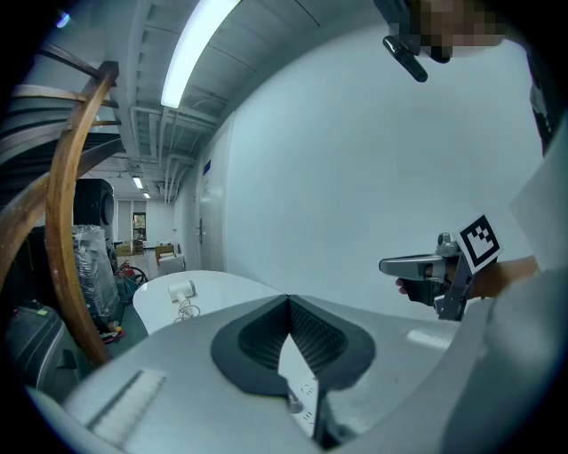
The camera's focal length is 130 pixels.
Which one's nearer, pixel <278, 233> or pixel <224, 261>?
pixel <278, 233>
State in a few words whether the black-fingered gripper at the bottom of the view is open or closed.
closed, fingertips together
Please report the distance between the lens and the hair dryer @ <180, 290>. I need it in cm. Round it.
45
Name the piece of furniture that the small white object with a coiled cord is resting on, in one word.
table
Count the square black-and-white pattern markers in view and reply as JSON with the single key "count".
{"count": 1}
